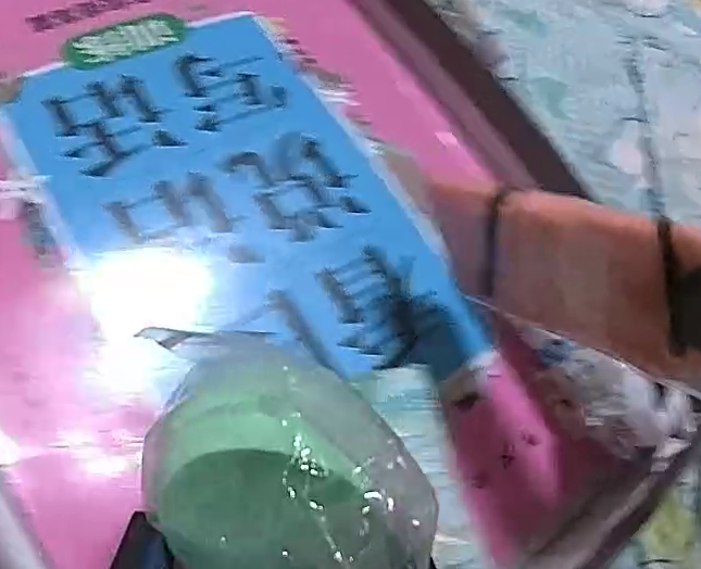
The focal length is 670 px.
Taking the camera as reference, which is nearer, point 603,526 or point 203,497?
point 203,497

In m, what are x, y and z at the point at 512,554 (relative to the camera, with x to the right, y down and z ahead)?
(0.054, 0.085, 0.198)

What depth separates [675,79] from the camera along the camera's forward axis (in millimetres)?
356

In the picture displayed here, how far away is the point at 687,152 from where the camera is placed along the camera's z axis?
0.326 metres

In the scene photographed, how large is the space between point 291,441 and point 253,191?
0.139m

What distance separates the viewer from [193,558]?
0.101 m

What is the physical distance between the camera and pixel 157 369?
0.599ft

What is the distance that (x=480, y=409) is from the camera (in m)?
0.216

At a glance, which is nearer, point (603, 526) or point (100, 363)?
point (100, 363)

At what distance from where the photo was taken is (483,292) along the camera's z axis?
19.6 centimetres

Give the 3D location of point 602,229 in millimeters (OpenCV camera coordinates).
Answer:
(62, -14, 155)

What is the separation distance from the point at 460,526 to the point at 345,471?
0.387ft

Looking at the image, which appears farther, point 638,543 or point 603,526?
point 638,543

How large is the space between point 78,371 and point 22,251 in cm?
4.2

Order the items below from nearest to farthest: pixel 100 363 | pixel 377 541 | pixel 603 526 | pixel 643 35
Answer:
1. pixel 377 541
2. pixel 100 363
3. pixel 603 526
4. pixel 643 35

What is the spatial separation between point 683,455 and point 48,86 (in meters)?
0.257

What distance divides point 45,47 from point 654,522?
291 millimetres

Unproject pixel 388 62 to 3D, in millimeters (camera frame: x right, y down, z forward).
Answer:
(18, -96, 276)

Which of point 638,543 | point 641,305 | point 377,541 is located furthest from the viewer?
point 638,543

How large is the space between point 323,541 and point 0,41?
21.4cm

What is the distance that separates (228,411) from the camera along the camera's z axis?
0.102m

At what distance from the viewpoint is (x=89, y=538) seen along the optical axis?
15.6cm

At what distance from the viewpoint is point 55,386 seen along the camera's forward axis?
0.170 m
